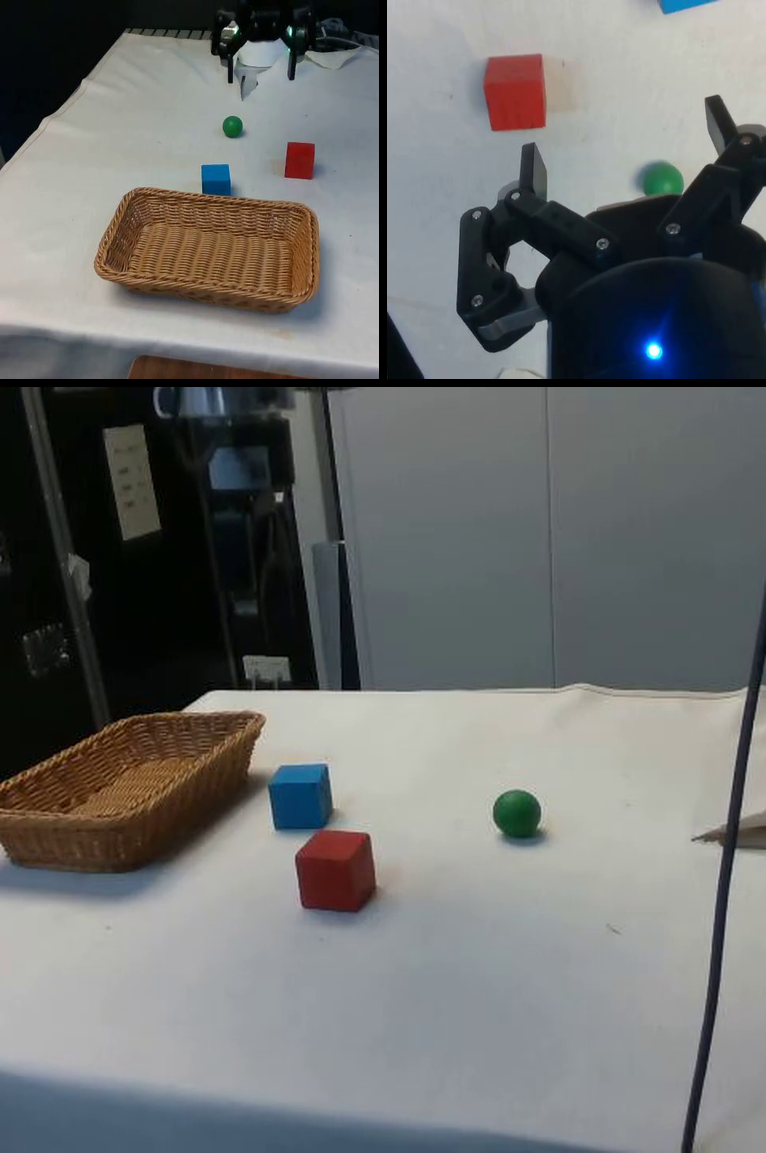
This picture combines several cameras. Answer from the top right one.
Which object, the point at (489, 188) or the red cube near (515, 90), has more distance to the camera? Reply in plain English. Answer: Out of the point at (489, 188) and the red cube near (515, 90), the one further from the camera is the point at (489, 188).
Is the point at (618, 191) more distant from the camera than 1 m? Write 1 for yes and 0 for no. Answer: 0
